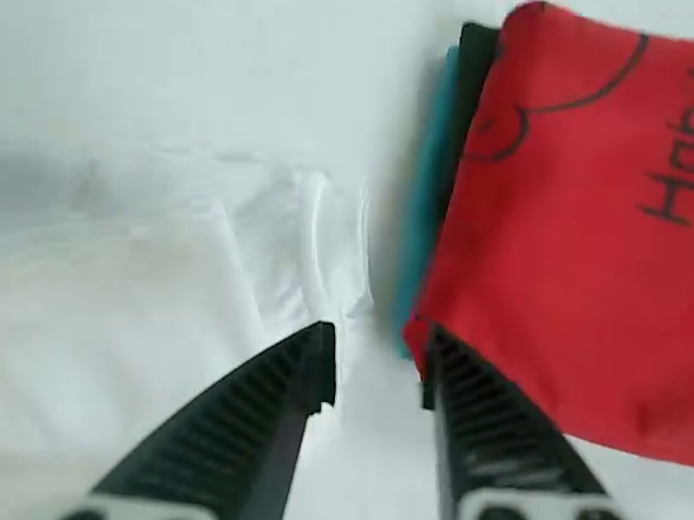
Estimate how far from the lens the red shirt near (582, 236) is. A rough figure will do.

It's about 0.18m away.

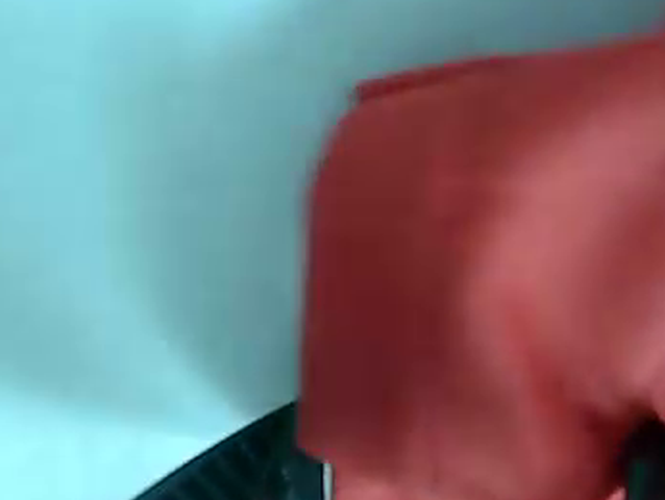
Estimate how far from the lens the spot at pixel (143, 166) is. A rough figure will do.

It's about 0.11m away.

